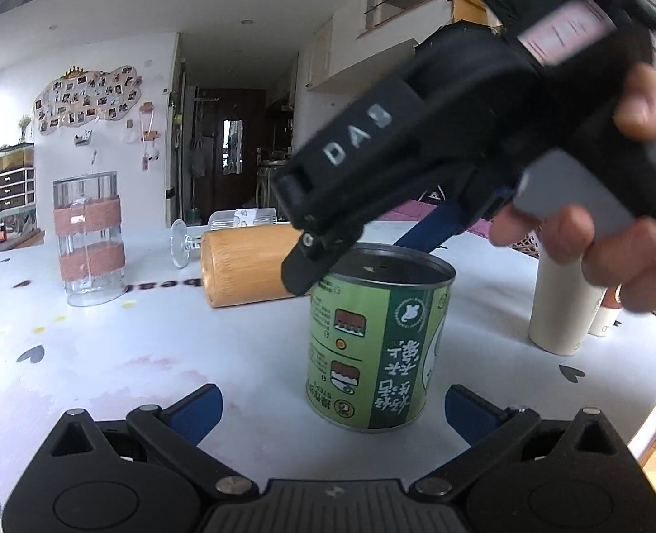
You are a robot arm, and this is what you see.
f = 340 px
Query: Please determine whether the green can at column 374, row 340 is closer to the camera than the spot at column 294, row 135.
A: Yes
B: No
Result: A
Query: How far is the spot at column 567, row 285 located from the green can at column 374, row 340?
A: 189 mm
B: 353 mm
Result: A
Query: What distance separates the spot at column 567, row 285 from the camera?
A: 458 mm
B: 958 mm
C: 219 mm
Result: C
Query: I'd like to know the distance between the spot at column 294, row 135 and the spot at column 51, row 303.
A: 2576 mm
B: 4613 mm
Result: A
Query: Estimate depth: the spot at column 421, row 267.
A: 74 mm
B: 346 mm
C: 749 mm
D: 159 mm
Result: D
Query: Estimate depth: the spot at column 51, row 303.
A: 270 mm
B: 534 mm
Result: A
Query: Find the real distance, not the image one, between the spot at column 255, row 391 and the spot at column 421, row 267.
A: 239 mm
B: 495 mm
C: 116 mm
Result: C
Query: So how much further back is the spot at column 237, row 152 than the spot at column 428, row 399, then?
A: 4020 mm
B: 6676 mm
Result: A
